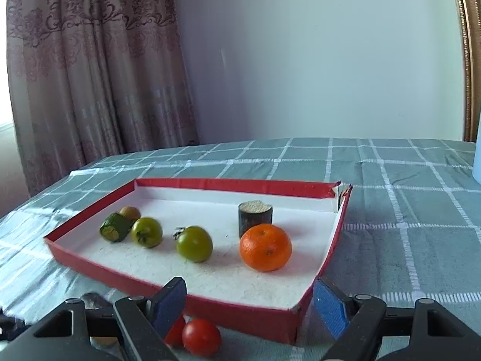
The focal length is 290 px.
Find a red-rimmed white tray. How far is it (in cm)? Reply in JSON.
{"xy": [224, 281], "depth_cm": 24.9}
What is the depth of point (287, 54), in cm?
103.5
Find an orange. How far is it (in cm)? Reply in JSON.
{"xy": [264, 246], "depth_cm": 24.0}
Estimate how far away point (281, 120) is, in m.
1.193
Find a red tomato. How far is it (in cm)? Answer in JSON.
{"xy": [200, 335], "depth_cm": 17.3}
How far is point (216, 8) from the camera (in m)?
1.066
